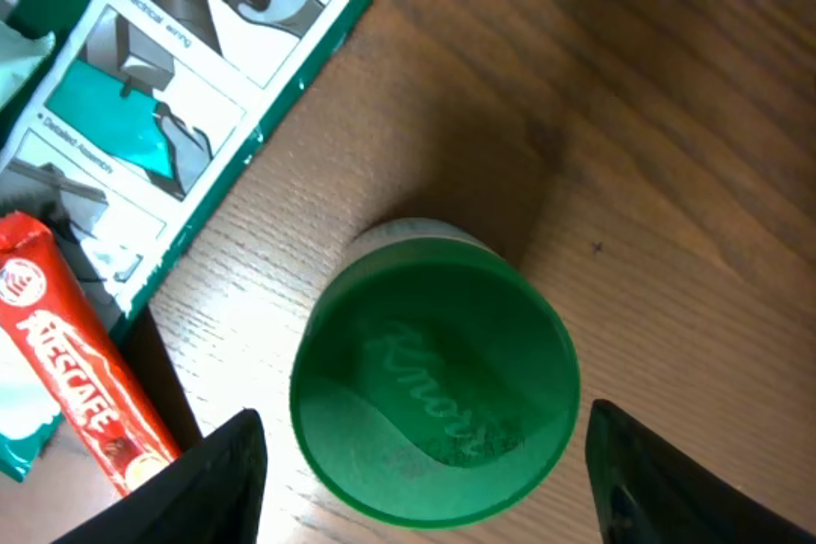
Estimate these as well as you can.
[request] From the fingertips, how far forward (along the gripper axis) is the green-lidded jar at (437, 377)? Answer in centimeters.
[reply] 1.7 cm
